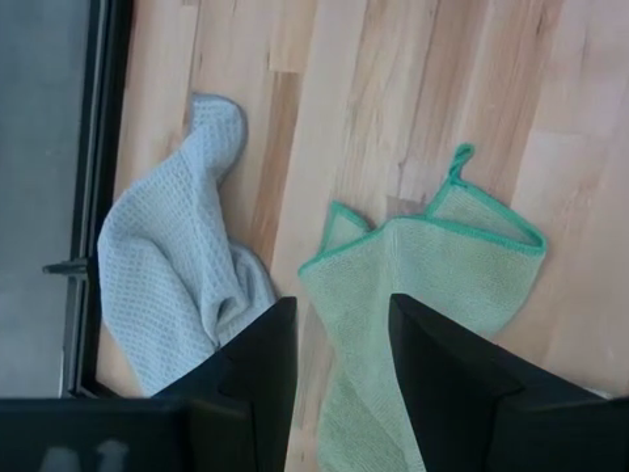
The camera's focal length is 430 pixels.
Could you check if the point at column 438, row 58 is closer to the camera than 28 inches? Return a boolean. true
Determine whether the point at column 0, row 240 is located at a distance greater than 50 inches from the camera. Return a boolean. true
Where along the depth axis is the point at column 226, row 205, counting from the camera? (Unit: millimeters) 397 millimeters
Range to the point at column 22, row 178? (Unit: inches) 84.1 inches
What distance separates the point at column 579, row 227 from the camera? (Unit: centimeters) 26.4 centimeters
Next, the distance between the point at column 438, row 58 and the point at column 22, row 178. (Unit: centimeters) 244.0 centimeters
